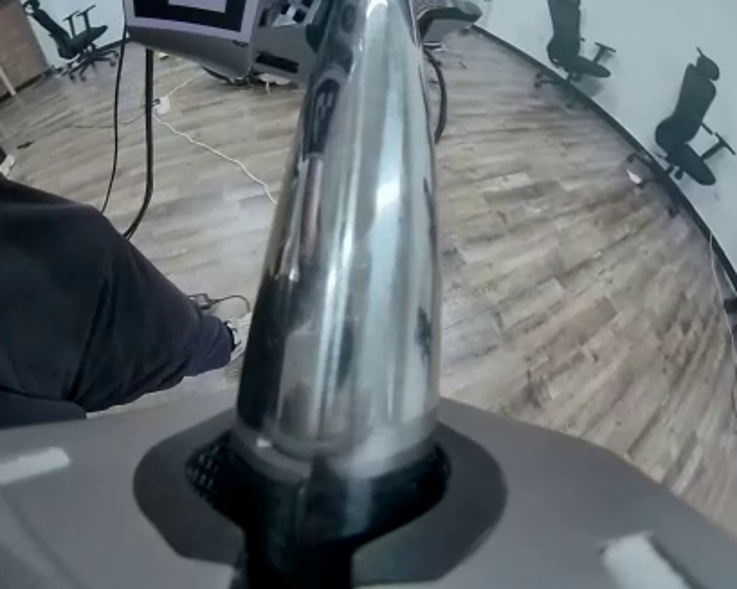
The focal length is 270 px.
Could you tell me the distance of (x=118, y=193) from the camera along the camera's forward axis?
37.28 inches

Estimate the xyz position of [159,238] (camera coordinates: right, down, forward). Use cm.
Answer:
(-84.5, -20.6, 90.0)

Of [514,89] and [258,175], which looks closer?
[258,175]

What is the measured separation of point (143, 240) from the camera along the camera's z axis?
88.5 cm

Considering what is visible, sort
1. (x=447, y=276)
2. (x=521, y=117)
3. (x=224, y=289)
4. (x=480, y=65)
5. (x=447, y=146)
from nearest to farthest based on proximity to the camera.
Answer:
(x=224, y=289), (x=447, y=276), (x=447, y=146), (x=521, y=117), (x=480, y=65)

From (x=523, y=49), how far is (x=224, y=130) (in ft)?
11.78

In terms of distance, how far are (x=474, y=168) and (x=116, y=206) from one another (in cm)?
182.6

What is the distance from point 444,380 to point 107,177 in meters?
1.84

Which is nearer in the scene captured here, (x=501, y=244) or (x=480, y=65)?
(x=501, y=244)

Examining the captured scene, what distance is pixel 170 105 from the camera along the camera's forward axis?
1.27m

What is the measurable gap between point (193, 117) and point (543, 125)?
97.08 inches

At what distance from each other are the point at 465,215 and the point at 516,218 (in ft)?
0.89

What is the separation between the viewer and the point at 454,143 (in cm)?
139.8

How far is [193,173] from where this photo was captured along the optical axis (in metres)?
1.06

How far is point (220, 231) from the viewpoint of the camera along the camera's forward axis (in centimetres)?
96.0

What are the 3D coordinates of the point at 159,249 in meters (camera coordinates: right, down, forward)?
(-0.822, -0.157, 0.883)

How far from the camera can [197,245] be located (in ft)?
3.02

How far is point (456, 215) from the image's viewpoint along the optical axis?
116.9cm

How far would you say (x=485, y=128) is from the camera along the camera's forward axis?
1521 mm

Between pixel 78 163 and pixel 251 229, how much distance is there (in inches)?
54.41

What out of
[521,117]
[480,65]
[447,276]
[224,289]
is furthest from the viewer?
[480,65]

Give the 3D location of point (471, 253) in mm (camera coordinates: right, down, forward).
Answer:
(421, -161, 1096)

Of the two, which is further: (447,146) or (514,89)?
(514,89)
